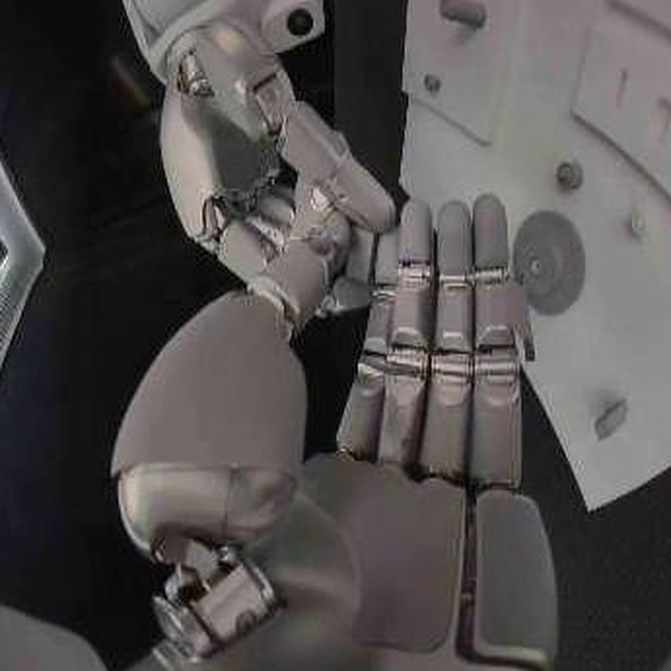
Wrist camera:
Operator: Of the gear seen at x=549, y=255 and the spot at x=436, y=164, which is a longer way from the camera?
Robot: The spot at x=436, y=164
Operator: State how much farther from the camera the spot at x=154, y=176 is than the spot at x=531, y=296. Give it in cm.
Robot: Approximately 83.0cm
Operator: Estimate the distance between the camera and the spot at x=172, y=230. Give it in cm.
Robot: Approximately 96.0cm
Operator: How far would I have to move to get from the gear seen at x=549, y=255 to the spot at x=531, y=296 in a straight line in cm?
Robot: Approximately 2.7cm
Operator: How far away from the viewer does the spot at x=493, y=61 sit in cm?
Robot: Approximately 13.8cm
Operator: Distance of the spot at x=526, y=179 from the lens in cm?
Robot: Approximately 15.7cm
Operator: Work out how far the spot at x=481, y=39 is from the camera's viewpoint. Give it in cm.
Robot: Approximately 13.6cm
